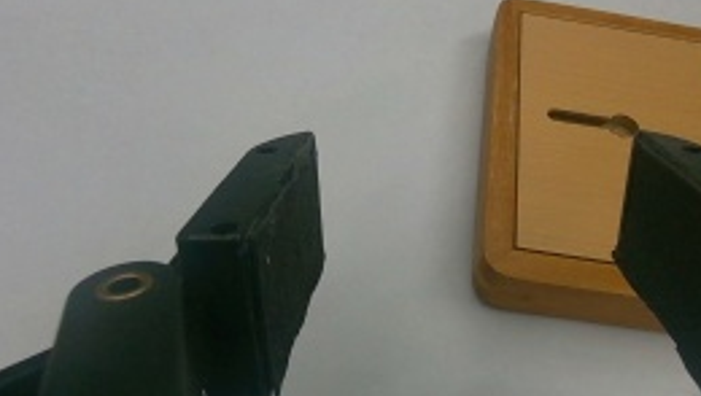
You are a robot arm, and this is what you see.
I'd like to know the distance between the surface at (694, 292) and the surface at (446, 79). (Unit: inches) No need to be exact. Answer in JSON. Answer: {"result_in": 6}
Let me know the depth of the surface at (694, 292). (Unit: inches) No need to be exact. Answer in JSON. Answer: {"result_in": 3}
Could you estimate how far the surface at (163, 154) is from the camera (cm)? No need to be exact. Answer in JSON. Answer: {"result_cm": 20}
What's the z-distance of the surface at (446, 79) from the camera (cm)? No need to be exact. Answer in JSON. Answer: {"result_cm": 22}
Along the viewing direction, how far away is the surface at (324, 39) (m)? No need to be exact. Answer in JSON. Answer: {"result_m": 0.24}
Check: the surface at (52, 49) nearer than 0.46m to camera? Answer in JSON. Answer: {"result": true}
